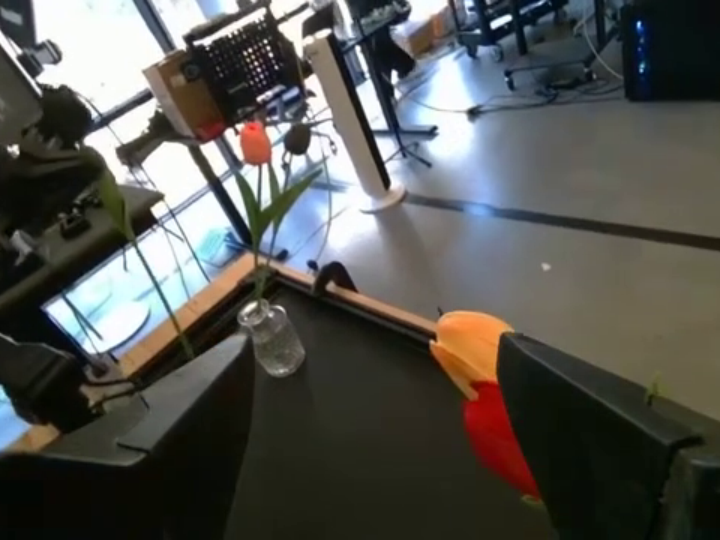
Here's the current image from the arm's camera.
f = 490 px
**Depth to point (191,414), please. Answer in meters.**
0.07

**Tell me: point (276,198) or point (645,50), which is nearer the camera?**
point (276,198)

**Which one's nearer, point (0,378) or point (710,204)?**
point (0,378)

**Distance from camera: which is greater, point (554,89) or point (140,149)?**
point (554,89)

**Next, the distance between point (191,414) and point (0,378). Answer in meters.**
0.71

